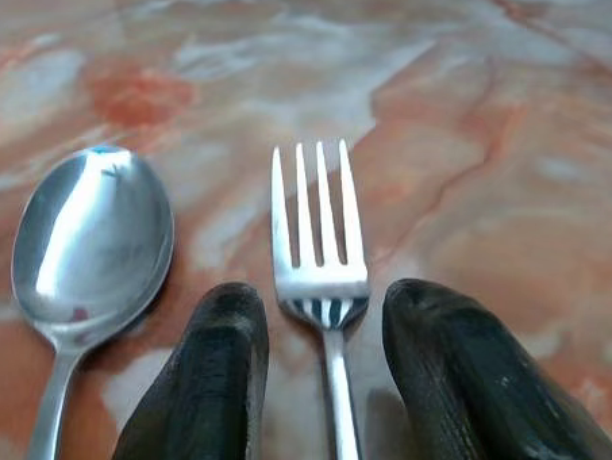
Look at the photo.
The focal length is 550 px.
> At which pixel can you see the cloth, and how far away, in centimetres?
Not in frame
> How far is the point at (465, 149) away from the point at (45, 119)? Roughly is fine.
15 cm
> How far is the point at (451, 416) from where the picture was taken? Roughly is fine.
7 cm
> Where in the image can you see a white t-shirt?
Not found
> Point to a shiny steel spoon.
(91, 246)
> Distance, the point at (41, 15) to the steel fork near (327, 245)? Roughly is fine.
23 cm
